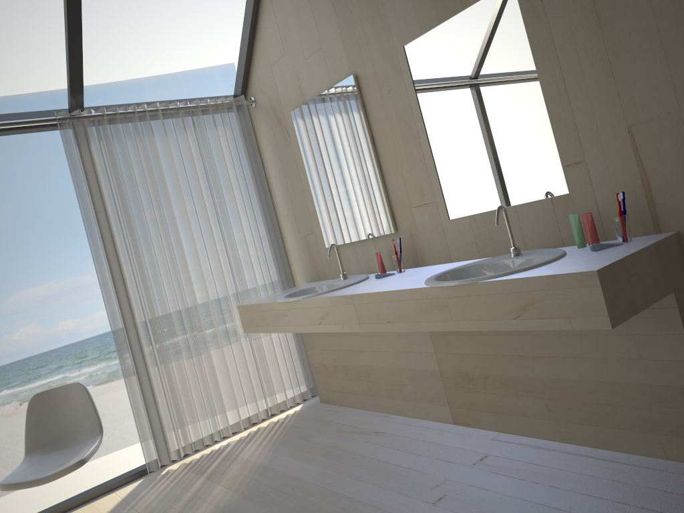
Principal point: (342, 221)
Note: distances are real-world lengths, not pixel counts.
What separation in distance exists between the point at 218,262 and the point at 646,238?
8.08 ft

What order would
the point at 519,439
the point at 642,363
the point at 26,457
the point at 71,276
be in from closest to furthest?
the point at 642,363 → the point at 519,439 → the point at 26,457 → the point at 71,276

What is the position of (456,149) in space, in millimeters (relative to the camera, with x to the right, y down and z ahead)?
(527, -330, 2719)

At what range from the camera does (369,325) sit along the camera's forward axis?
2.62 m

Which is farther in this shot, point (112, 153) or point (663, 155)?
point (112, 153)

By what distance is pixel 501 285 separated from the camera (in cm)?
199

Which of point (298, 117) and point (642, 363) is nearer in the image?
point (642, 363)

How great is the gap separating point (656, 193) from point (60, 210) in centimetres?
1274

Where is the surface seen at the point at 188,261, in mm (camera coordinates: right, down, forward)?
(-944, 248, 3625)

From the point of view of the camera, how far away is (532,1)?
2.27 metres

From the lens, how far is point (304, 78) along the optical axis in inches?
139

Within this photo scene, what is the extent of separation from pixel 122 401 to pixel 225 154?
34.7 ft

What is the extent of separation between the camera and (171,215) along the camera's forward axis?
11.7 ft

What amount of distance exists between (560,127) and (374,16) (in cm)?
117

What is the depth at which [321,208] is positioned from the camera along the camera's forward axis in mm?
3612

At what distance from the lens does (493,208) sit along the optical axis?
2.62 meters

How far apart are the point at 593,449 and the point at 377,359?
1.27 m

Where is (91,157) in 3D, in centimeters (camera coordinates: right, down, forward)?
(-142, -36, 334)

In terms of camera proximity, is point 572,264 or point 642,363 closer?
point 572,264

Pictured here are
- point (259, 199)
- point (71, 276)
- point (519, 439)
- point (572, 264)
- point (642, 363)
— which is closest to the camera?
point (572, 264)

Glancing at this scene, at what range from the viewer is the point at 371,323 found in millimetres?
2603

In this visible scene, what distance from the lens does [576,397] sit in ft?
7.60

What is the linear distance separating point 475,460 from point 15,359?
12.0 metres
